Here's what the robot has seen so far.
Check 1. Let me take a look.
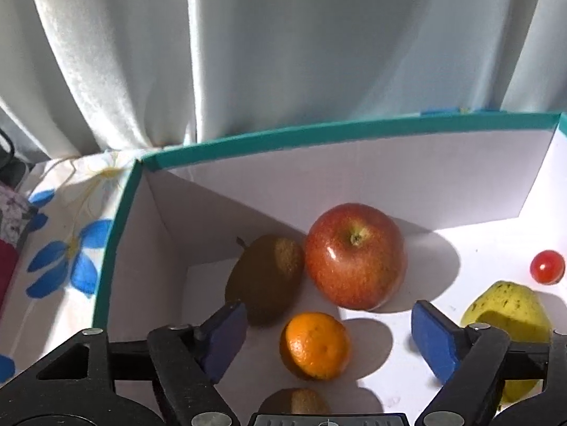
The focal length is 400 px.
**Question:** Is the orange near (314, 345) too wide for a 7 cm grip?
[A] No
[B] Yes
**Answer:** [A]

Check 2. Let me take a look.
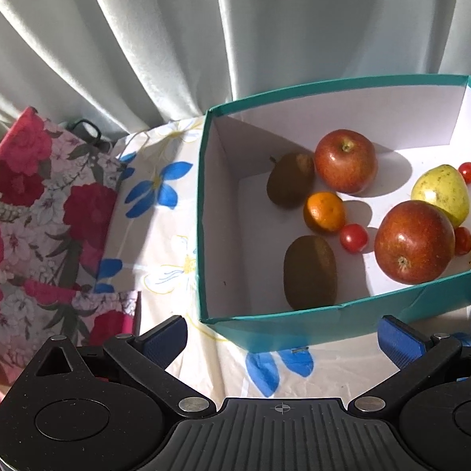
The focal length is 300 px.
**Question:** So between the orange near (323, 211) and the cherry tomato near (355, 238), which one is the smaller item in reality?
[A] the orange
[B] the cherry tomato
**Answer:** [B]

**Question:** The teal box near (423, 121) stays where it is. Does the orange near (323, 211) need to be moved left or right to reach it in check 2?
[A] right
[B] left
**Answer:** [A]

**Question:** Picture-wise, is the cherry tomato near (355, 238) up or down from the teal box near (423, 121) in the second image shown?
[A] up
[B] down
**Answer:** [B]

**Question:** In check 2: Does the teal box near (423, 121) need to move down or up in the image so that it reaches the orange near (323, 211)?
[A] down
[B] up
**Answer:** [A]

